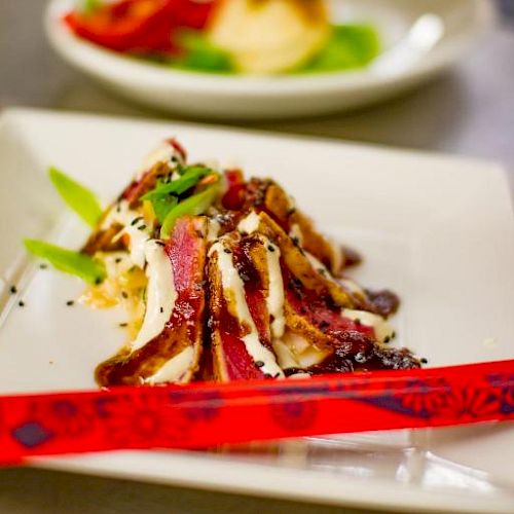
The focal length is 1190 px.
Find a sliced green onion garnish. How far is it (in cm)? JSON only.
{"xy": [68, 260], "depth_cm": 43.4}
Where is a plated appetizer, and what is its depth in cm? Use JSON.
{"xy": [220, 281], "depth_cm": 38.8}
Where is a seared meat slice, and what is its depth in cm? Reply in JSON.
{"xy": [171, 316], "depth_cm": 38.8}
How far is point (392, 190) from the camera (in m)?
0.485
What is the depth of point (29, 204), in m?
0.467
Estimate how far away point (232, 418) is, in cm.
34.4
